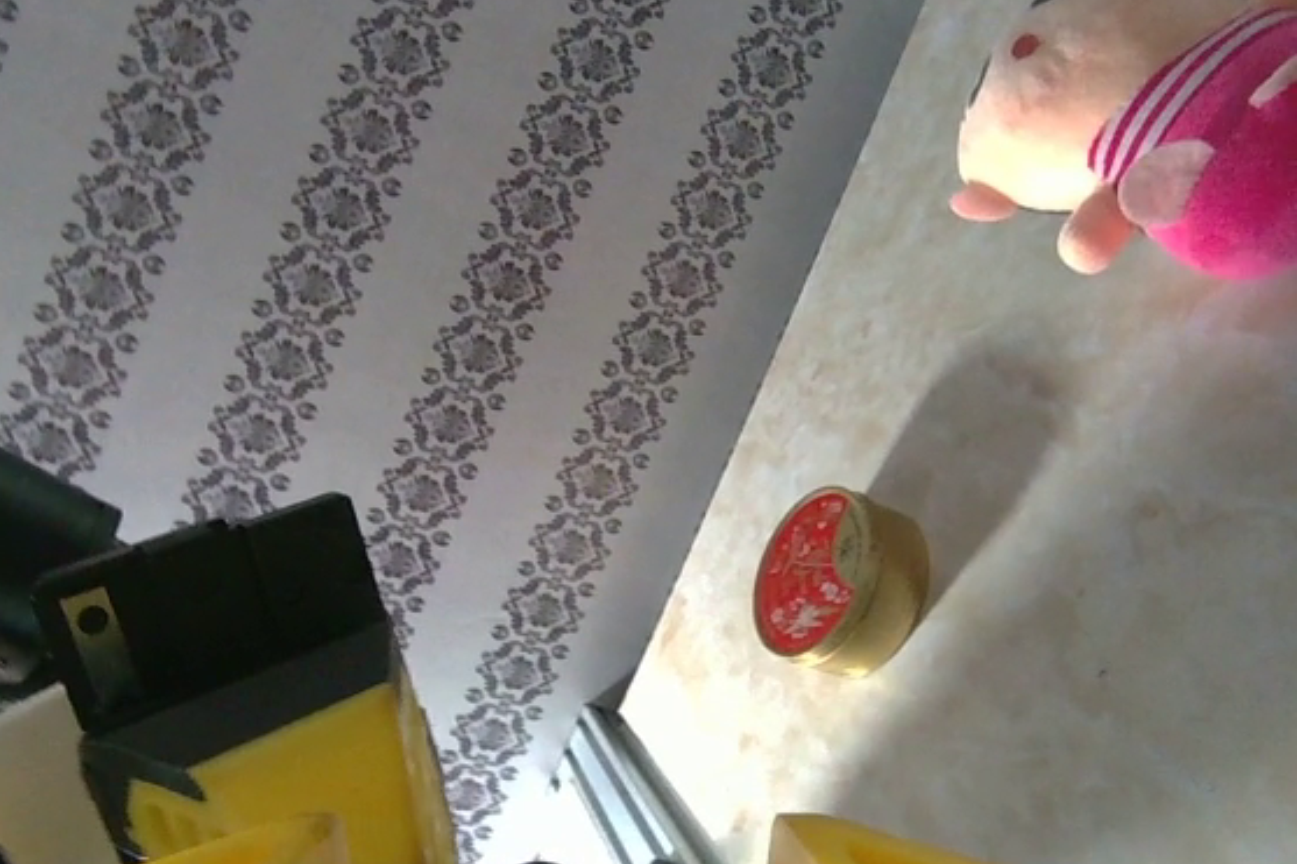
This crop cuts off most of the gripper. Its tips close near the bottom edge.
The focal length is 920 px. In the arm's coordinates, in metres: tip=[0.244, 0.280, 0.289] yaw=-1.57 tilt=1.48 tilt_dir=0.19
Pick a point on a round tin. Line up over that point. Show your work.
Round tin: pixel (844, 567)
Where the gripper would land: right of the image
Error right in the image ≈ -0.134 m
Error up in the image ≈ 0.302 m
Image right, in the arm's axes = (cos(yaw), sin(yaw)) = (cos(-1.57), sin(-1.57)) = (0.001, -1.000)
Image up, in the arm's axes = (-sin(yaw), cos(yaw)) = (1.000, 0.001)
Move = error right * image right + error up * image up = -0.134 * (0.001, -1.000) + 0.302 * (1.000, 0.001) = (0.302, 0.134) m
Target = tip + move = (0.244, 0.280) + (0.302, 0.134) = (0.546, 0.414) m
Distance to move = sqrt(0.302^2 + 0.134^2) = 0.330 m
Lined up before moving (within 0.02 m)? 0.330 >= 0.02, so no
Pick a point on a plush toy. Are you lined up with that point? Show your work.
Plush toy: pixel (1135, 105)
Where the gripper would land: right of the image
Error right in the image ≈ 0.096 m, after correcting for the viewing angle (in raw pixels, the point is left of the landing spot)
Error up in the image ≈ 0.317 m
Image right, in the arm's axes = (cos(yaw), sin(yaw)) = (cos(-1.57), sin(-1.57)) = (0.001, -1.000)
Image up, in the arm's axes = (-sin(yaw), cos(yaw)) = (1.000, 0.001)
Move = error right * image right + error up * image up = 0.096 * (0.001, -1.000) + 0.317 * (1.000, 0.001) = (0.317, -0.096) m
Target = tip + move = (0.244, 0.280) + (0.317, -0.096) = (0.561, 0.184) m
Distance to move = sqrt(0.317^2 + (-0.096)^2) = 0.331 m
Lined up (within 0.02 m)? 0.331 >= 0.02, so no
